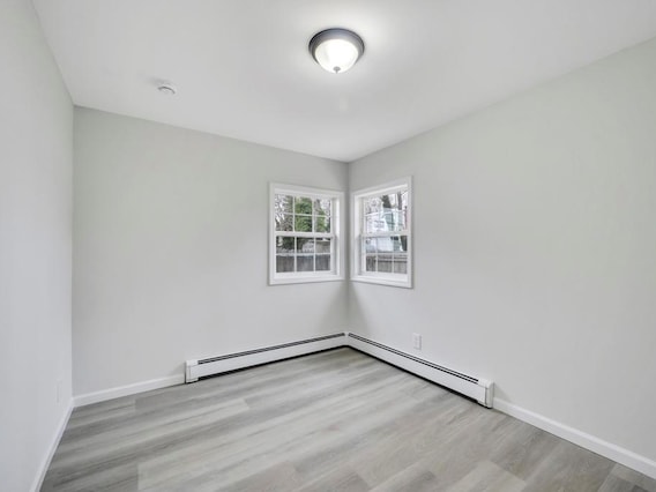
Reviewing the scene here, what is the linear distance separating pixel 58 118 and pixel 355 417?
298 centimetres

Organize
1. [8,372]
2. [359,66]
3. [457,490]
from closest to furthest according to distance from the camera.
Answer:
[8,372], [457,490], [359,66]

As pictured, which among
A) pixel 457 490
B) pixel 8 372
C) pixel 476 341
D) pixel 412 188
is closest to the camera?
pixel 8 372

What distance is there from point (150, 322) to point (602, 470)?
11.5ft

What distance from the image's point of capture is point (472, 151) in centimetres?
268

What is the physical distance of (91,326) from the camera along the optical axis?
268cm

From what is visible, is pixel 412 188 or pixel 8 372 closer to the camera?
pixel 8 372

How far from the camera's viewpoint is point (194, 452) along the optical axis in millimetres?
2025

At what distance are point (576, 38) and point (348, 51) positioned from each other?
1.32 meters

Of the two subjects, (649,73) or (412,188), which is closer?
(649,73)

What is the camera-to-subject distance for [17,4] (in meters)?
1.42

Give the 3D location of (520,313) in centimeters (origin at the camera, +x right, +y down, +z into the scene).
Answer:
(149, 52, 234)

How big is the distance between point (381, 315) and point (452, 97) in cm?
236

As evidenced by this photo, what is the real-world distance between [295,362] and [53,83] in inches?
123

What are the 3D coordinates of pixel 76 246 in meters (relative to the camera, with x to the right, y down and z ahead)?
(-2.04, 0.00, 2.62)

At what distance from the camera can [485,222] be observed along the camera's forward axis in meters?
2.59

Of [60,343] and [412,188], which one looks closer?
[60,343]

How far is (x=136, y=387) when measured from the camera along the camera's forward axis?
2839 millimetres

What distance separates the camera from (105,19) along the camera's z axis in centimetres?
169

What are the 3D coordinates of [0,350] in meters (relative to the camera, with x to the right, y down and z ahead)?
(-1.29, 0.41, 1.28)

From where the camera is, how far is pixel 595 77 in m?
1.94

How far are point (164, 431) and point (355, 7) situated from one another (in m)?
2.92

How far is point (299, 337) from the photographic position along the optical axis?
3.77m
